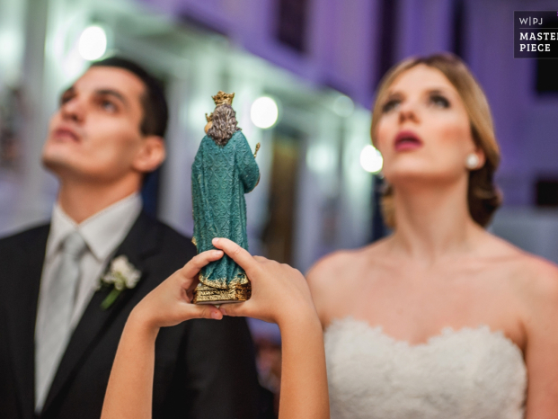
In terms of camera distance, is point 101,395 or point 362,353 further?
point 362,353

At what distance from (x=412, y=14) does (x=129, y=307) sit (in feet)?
58.0

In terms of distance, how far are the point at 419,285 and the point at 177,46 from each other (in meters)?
7.38

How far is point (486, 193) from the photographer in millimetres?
3196

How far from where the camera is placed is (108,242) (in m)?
2.78

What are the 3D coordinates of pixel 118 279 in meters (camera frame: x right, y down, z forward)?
(-0.67, 0.29, 2.53)

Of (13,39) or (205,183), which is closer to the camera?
(205,183)

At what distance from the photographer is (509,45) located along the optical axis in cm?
1927

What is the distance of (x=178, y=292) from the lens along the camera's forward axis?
184 centimetres

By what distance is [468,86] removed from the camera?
296 centimetres

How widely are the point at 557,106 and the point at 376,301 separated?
19.1m

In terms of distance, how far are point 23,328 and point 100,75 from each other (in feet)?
4.00

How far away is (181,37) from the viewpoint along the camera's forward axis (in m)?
8.98

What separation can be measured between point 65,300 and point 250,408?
966 millimetres

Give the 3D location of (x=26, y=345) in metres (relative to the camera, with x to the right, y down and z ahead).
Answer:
(-1.06, 0.57, 2.54)

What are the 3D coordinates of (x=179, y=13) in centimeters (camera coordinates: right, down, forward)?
(-138, -272, 842)

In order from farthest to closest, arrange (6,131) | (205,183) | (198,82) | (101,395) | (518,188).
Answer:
(518,188), (198,82), (6,131), (101,395), (205,183)

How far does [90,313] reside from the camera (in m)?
2.49

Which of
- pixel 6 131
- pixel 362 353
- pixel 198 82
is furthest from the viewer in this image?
pixel 198 82

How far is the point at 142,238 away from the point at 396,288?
1.24m

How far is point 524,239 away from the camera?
17.2 m

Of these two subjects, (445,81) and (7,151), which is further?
(7,151)

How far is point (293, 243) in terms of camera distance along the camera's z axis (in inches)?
513
